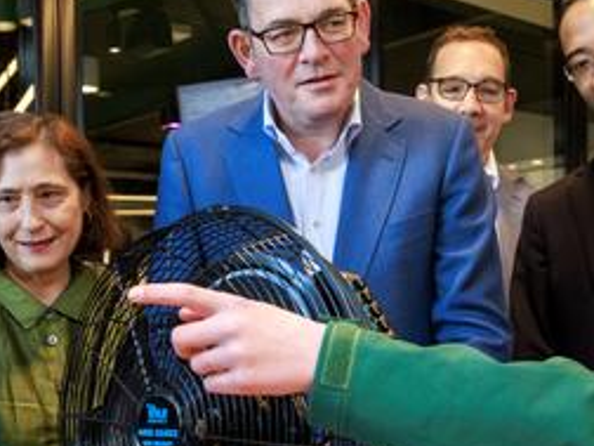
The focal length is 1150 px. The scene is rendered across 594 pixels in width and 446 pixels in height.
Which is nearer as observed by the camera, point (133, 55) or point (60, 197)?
point (60, 197)

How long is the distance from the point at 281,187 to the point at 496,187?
145cm

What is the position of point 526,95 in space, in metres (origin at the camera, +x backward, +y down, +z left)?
(-4.94, -0.55, -0.98)

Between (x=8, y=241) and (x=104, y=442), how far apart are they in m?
1.10

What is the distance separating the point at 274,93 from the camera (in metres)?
1.71

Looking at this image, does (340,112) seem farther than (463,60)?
No

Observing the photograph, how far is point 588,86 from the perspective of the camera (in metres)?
2.59

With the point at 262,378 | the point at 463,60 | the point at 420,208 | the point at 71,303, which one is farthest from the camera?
the point at 463,60

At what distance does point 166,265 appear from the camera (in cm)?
104

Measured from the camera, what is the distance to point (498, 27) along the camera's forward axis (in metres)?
4.69

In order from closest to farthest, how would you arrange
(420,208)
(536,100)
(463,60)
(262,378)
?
(262,378)
(420,208)
(463,60)
(536,100)

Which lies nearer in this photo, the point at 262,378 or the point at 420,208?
the point at 262,378

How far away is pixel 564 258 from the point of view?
243 cm

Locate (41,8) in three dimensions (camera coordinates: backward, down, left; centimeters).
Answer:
(-315, -59, 71)

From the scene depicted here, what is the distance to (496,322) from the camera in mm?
1590

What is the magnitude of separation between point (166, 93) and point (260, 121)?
6.48 feet

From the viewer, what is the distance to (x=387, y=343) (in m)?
0.89

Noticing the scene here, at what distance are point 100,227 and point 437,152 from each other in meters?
0.83

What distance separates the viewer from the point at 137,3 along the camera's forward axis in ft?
11.6

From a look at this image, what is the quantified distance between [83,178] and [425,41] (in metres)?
2.41

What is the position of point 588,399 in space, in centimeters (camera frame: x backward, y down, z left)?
(-90, 14, -22)

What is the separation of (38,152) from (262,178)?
2.04 ft

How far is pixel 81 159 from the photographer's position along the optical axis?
86.2 inches
